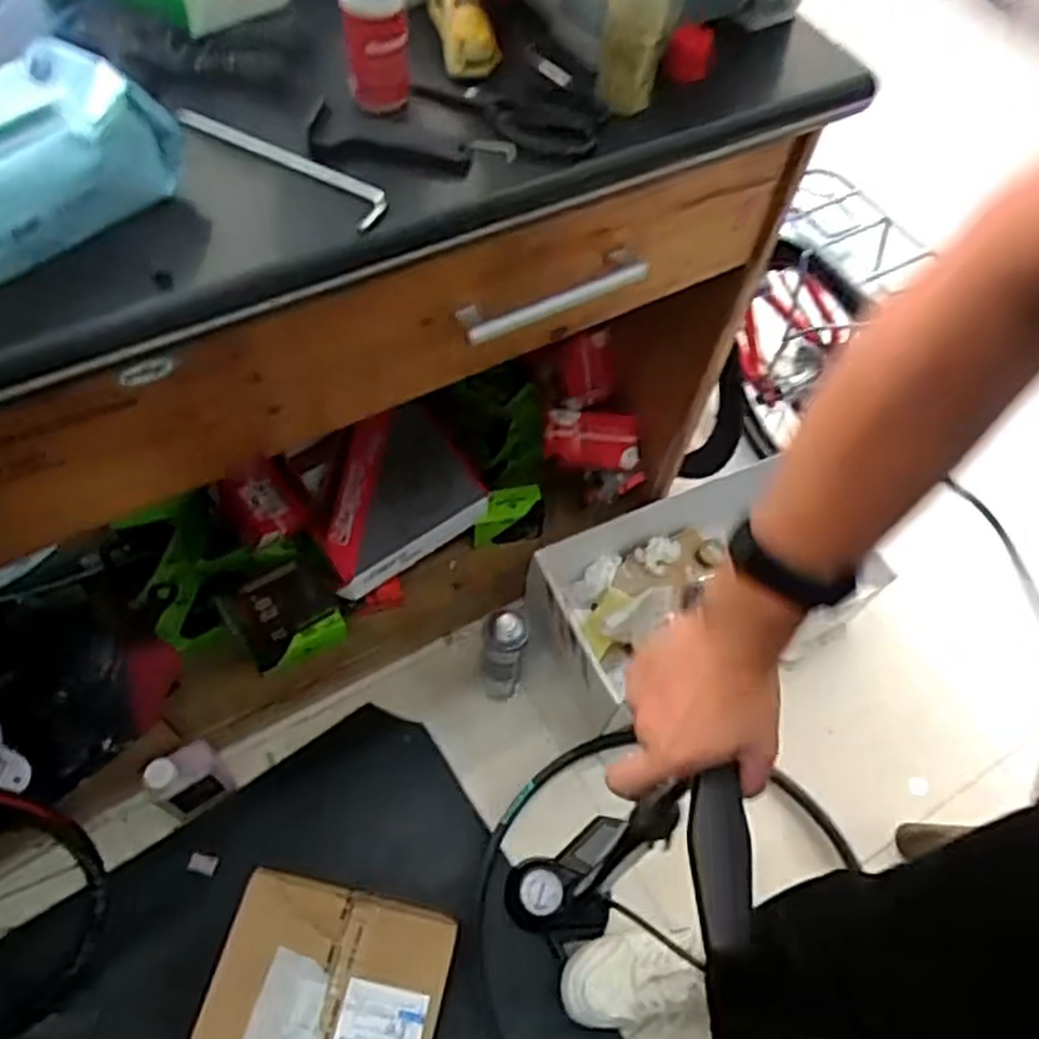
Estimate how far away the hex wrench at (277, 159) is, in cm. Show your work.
Edge pixels: (180, 108), (376, 225)
Real span across the line of sight ~ 16.0 cm
Apparent span = sqrt((376 - 180)**2 + (225 - 108)**2) = 228 px
Focal length ~ 810 px
Distance = focal length * real span / apparent span = 810 * 16.0 / 228 = 56.8 cm
